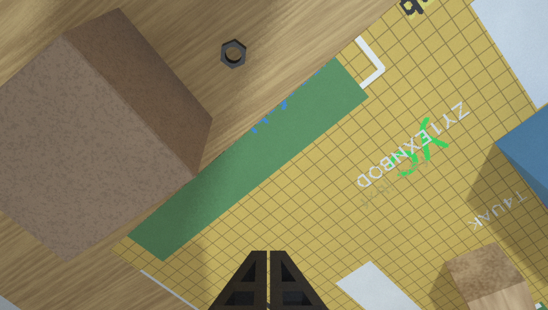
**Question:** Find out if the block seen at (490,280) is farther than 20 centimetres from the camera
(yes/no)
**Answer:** yes

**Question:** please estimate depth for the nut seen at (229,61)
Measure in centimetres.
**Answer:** 22

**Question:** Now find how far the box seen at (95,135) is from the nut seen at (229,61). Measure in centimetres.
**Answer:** 8

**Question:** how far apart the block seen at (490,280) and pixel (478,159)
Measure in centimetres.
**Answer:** 8

